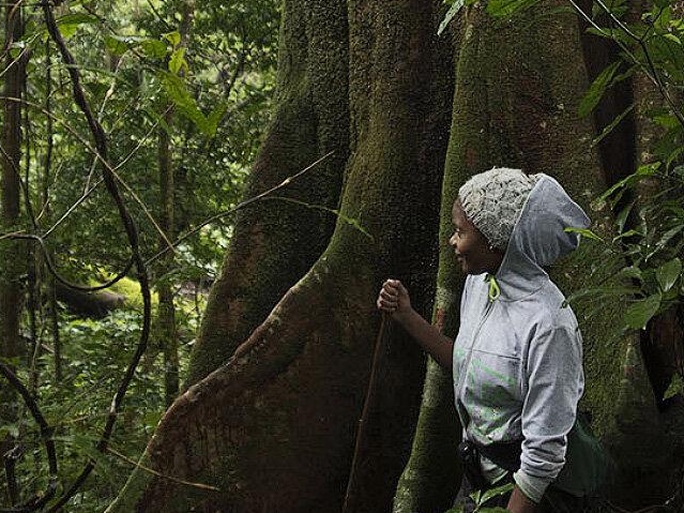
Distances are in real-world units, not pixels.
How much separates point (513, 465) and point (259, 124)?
5.68 m

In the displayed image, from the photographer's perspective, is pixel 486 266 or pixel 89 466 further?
pixel 486 266

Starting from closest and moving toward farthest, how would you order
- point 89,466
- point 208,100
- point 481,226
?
point 89,466
point 481,226
point 208,100

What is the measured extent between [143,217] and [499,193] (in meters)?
5.71

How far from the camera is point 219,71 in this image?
26.2 feet

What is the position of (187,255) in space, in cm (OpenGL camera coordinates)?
(-120, 0, -686)

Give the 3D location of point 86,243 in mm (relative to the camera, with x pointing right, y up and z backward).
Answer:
(-2211, 105, -7672)

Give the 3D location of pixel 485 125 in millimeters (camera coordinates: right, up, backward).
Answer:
(614, 558, -3601)

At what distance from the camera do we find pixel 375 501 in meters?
3.64

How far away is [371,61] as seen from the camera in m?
4.14

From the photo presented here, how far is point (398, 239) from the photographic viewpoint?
12.6 ft

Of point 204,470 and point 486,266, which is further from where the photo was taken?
point 204,470

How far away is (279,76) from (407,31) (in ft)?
2.76

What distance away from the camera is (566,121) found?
3.55 m

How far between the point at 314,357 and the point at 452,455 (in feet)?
2.53

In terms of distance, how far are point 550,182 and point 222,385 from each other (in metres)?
1.75

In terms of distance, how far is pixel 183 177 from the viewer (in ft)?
25.0

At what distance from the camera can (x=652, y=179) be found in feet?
11.2

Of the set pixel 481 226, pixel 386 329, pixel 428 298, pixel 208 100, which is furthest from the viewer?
pixel 208 100

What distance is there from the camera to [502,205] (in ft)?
8.40

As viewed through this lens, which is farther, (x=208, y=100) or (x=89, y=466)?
(x=208, y=100)

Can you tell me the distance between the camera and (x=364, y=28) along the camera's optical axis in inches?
166

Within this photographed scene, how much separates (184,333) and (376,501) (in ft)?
20.1
